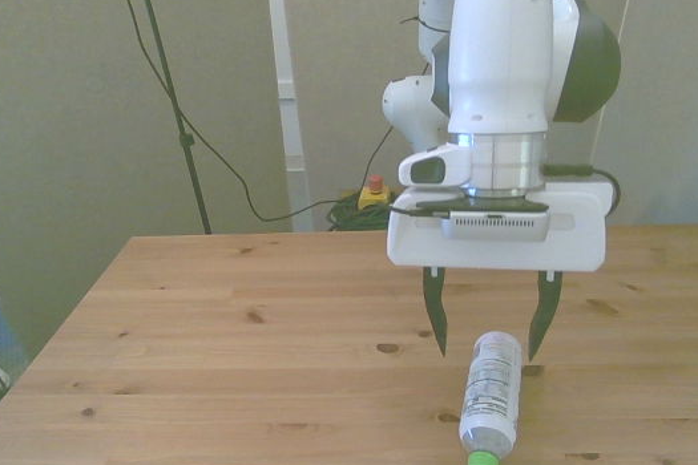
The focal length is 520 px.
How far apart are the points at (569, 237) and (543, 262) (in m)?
0.032
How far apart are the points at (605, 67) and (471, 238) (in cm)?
20.0
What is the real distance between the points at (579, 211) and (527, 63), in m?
0.135
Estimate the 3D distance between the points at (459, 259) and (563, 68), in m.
0.201
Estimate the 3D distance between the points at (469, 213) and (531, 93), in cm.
11.4
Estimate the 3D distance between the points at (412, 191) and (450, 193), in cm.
3.4
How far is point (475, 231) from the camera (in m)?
0.481
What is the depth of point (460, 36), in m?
0.423
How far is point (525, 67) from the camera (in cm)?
41.1
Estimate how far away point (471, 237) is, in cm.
48.3
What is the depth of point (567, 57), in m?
0.482
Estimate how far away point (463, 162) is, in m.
0.443
